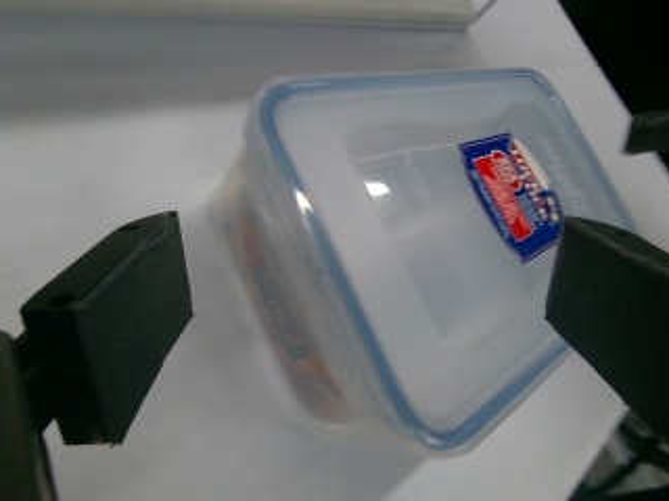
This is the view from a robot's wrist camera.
What is the depth value of the surface at (517, 53)?
A) 23.8cm B) 13.9cm C) 40.8cm D) 8.1cm

C)

camera to the container at (419, 251) distance pls
A) 5.1cm B) 14.6cm C) 8.6cm D) 24.5cm

B)

What's the depth of the surface at (527, 268) in this frame?
A) 10.9cm B) 17.0cm C) 7.0cm D) 4.5cm

B)

The surface at (268, 376) or the surface at (567, 272), farther from camera?
A) the surface at (567, 272) B) the surface at (268, 376)

B)

depth of the surface at (74, 399)
A) 4.5cm B) 7.0cm C) 10.8cm

B)

